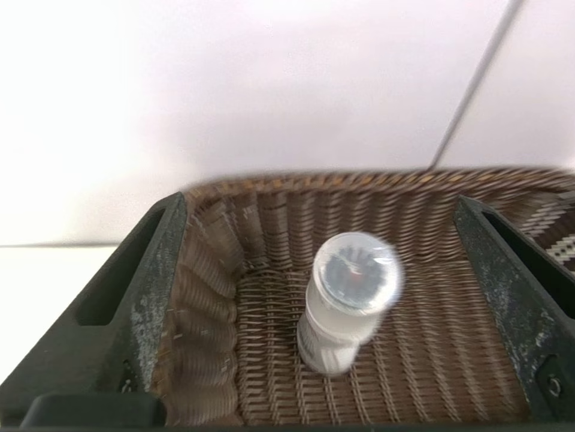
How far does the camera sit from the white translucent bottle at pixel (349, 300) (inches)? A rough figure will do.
7 inches.
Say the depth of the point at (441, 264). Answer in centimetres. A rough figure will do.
34 centimetres.
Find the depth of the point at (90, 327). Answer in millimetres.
76 millimetres.
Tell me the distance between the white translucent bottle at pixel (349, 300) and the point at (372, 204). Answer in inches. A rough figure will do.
5 inches.
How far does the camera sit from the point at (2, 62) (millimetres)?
195 millimetres.
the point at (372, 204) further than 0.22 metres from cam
Yes.
